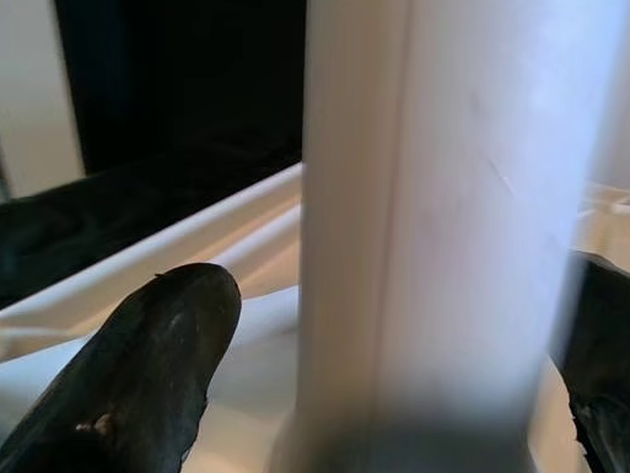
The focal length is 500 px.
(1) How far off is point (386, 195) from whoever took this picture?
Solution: roughly 6.6 centimeters
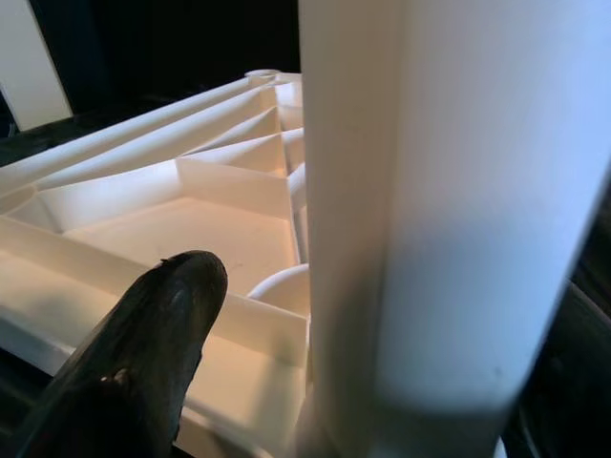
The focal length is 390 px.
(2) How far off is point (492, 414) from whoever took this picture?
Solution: roughly 6.2 centimeters
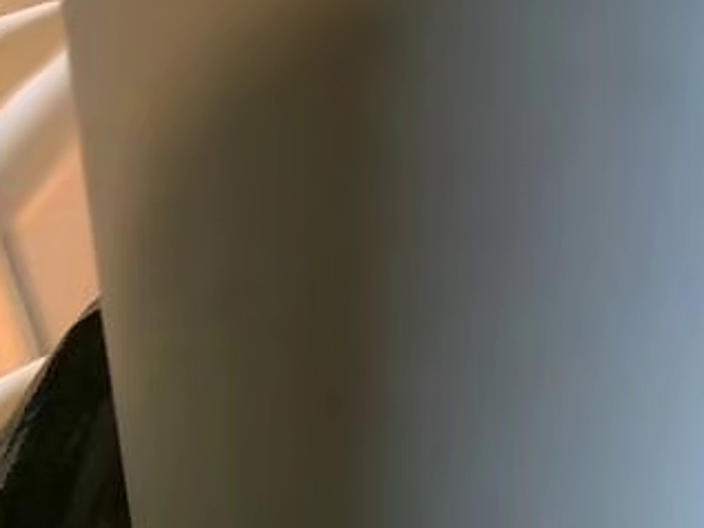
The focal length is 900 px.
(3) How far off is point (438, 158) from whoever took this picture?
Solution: roughly 5.2 centimeters
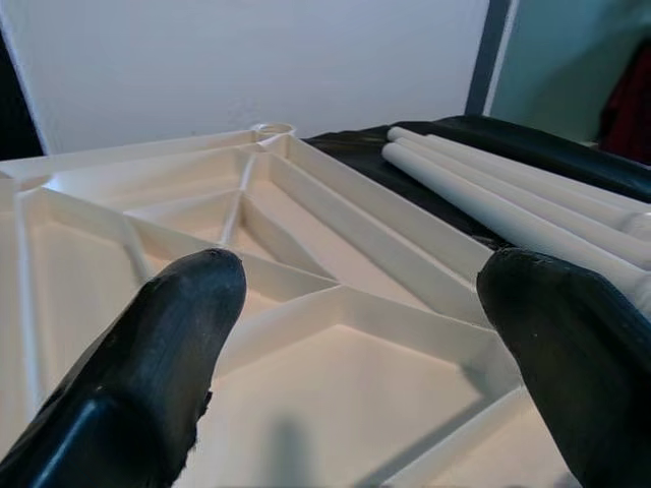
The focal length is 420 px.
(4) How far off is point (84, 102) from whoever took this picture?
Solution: roughly 51.4 centimeters
